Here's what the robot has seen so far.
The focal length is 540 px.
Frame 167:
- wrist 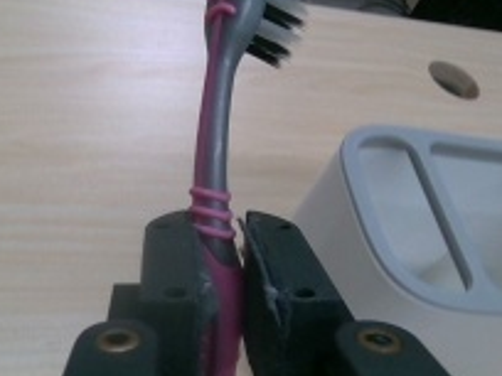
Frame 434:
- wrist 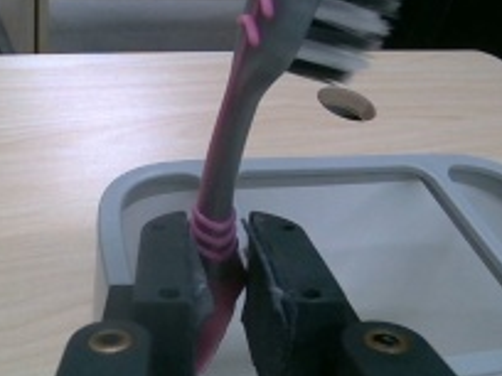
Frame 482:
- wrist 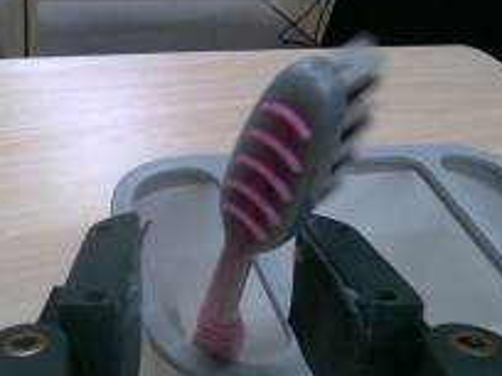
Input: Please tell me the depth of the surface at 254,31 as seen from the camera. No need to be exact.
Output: 2079 mm or so.
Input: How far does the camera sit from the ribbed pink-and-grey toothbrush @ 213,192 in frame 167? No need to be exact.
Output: Maybe 100 mm.
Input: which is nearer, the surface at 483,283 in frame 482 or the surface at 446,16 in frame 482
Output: The surface at 483,283 in frame 482, by the look of it.
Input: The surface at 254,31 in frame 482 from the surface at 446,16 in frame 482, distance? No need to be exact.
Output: Around 834 mm.
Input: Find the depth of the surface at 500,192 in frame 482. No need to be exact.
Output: 205 mm.
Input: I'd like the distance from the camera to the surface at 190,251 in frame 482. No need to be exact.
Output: Maybe 160 mm.
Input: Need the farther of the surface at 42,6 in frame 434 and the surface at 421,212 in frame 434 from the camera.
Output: Probably the surface at 42,6 in frame 434.
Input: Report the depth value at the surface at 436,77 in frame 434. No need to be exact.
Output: Roughly 541 mm.
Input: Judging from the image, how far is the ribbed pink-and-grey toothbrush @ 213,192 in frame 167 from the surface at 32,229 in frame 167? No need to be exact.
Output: Somewhere around 184 mm.
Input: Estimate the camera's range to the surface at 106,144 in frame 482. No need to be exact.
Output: Approximately 339 mm.
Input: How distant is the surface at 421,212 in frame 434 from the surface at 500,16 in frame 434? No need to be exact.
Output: ~1269 mm
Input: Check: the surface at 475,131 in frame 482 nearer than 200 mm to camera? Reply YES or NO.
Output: NO.
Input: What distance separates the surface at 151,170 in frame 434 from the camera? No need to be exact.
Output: It's about 149 mm away.
